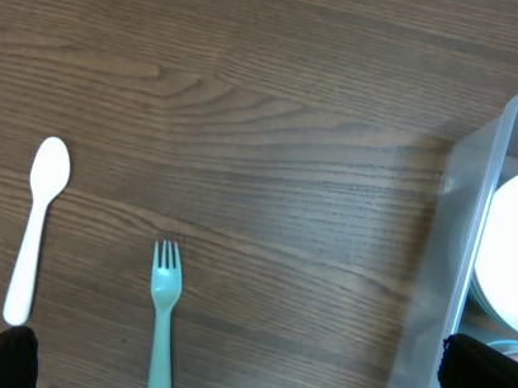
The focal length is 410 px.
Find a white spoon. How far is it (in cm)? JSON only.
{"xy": [51, 164], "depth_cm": 34.7}
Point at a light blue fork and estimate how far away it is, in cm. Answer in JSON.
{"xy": [166, 271], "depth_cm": 33.7}
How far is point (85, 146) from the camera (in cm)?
35.5
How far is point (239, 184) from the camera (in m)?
0.348
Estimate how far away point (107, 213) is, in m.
0.350
